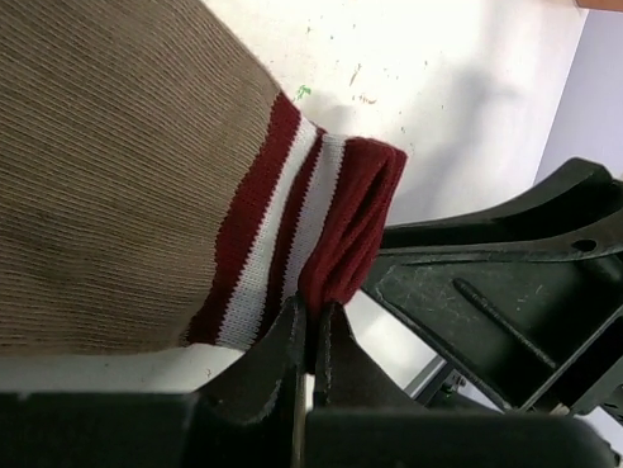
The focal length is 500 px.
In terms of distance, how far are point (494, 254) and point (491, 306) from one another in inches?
0.80

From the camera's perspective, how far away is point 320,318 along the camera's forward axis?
12.4cm

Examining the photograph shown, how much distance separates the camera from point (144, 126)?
0.105 m

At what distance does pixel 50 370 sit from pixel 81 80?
0.211 ft

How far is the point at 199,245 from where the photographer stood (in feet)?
0.422

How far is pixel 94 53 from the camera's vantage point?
0.093 meters

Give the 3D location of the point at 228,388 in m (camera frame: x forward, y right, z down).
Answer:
(0.080, -0.013, 0.025)

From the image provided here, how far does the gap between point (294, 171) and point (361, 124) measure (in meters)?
0.062

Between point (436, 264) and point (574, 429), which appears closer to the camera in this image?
point (574, 429)

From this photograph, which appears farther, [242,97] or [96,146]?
[242,97]

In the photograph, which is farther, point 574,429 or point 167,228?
point 167,228

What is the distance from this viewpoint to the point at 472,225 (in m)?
0.194

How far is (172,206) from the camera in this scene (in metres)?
0.117

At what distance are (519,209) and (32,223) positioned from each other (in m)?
0.173

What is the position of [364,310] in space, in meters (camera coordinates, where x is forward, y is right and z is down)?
(0.265, 0.028, 0.041)

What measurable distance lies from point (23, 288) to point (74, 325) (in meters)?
0.014

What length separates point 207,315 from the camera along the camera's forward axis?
0.455ft

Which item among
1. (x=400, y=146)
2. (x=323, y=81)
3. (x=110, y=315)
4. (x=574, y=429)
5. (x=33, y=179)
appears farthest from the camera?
(x=400, y=146)

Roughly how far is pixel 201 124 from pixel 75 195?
0.110ft

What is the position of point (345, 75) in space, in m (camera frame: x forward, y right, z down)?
(0.174, 0.012, -0.055)

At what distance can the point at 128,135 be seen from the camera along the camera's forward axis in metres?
0.103

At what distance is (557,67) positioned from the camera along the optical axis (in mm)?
492

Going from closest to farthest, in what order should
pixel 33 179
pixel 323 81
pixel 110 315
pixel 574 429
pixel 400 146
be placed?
pixel 574 429 → pixel 33 179 → pixel 110 315 → pixel 323 81 → pixel 400 146
